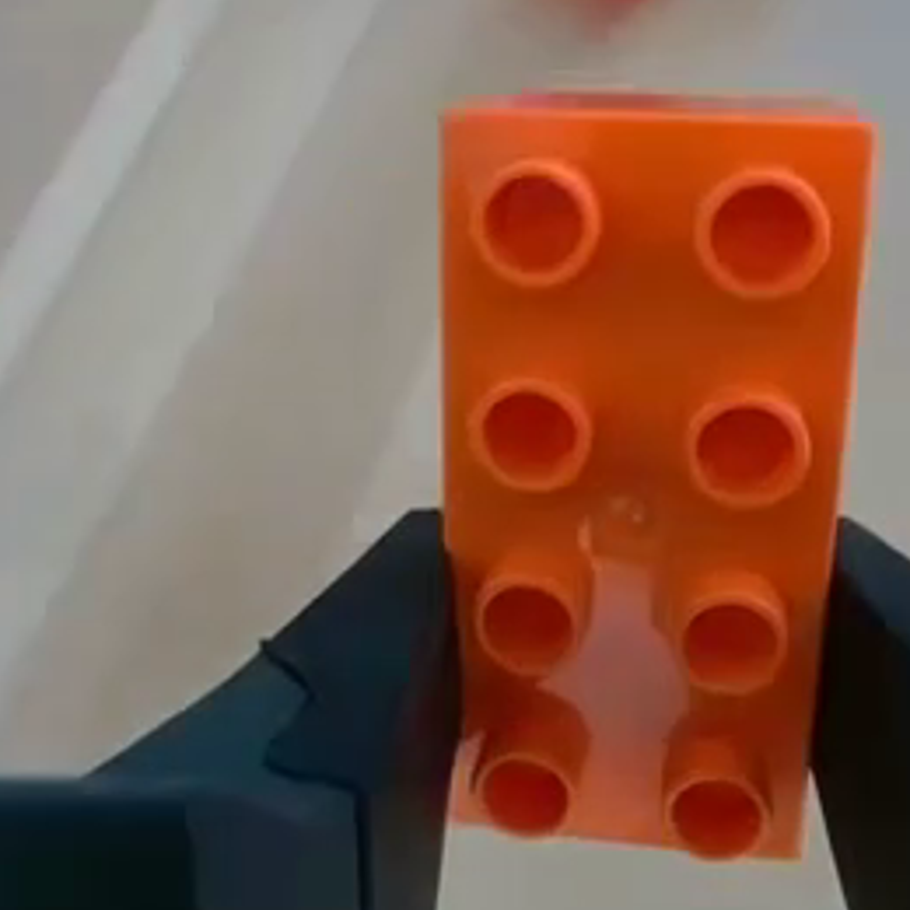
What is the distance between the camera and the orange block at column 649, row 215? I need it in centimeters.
8.3 centimeters

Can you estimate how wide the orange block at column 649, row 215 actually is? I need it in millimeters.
31 millimeters

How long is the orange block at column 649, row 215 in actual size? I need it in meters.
0.060 meters

